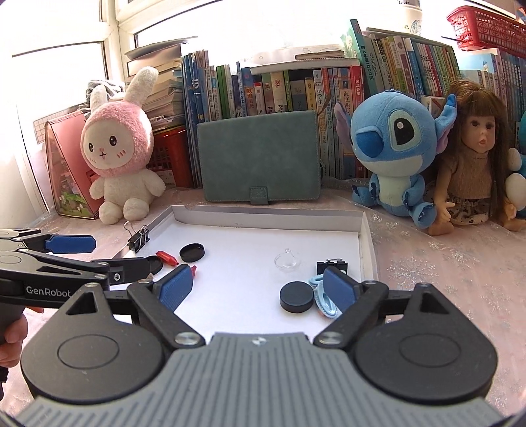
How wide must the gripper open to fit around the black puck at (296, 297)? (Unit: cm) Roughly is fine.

3 centimetres

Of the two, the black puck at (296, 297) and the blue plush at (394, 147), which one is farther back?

The blue plush

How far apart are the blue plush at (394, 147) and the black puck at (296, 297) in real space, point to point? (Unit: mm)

220 millimetres

